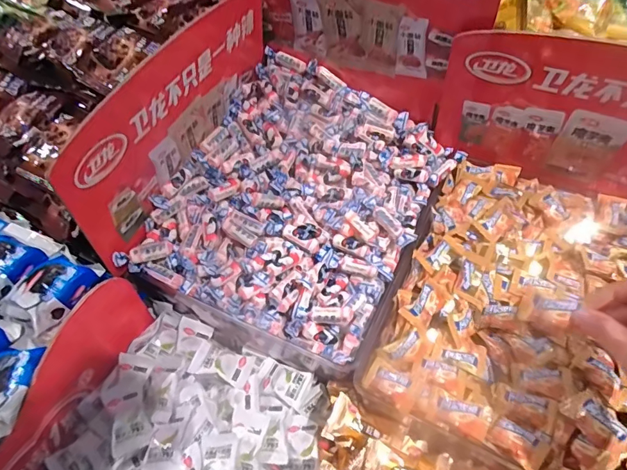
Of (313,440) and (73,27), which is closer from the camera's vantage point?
(313,440)

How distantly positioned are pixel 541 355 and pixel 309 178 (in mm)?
265

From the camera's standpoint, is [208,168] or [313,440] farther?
[208,168]

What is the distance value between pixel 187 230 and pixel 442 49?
30.1 cm

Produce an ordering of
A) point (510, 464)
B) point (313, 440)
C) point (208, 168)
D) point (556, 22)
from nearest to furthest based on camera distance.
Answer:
point (510, 464), point (313, 440), point (208, 168), point (556, 22)

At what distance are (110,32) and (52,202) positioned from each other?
176 millimetres

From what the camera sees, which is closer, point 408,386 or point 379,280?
point 408,386

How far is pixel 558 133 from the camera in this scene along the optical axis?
0.414 meters

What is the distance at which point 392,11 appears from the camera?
15.63 inches

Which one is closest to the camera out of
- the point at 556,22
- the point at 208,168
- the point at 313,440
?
the point at 313,440

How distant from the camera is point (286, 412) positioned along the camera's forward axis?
414 millimetres

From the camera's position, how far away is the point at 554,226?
0.429 m

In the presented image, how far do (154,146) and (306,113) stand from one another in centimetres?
16.6

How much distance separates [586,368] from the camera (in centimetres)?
34.3

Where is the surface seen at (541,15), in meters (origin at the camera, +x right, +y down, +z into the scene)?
(0.278, -0.268, 0.528)

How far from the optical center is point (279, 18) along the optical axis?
46.5 centimetres

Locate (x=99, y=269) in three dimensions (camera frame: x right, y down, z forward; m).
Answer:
(-0.188, 0.031, 0.381)

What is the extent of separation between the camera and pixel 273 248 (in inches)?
16.33

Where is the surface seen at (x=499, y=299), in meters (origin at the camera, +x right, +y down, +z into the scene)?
(0.166, 0.058, 0.386)

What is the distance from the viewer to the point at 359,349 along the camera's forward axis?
0.371 metres

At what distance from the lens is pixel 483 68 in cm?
39.1

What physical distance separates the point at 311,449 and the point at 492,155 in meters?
0.364

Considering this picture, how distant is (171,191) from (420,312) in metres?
0.262
